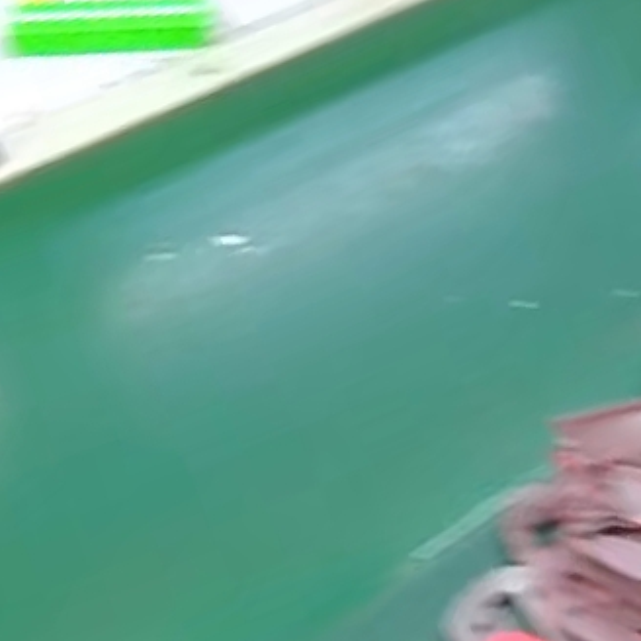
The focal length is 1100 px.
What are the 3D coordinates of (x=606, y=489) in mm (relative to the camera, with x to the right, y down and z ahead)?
(134, 80, 515)

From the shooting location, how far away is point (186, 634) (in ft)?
3.539

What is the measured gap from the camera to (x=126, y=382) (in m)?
1.104

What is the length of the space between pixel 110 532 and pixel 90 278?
24.9 cm

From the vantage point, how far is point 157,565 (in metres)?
1.080

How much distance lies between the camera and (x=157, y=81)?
2.619 ft

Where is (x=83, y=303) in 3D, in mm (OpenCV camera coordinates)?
(-230, -15, 1068)

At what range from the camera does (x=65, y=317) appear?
1063 mm

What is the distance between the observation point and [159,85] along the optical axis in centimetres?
79.6

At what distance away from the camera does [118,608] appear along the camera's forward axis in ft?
3.455

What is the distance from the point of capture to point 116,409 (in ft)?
3.583

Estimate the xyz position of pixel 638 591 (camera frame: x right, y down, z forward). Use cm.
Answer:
(14.1, 12.1, 48.6)

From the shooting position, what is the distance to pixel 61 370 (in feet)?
3.508
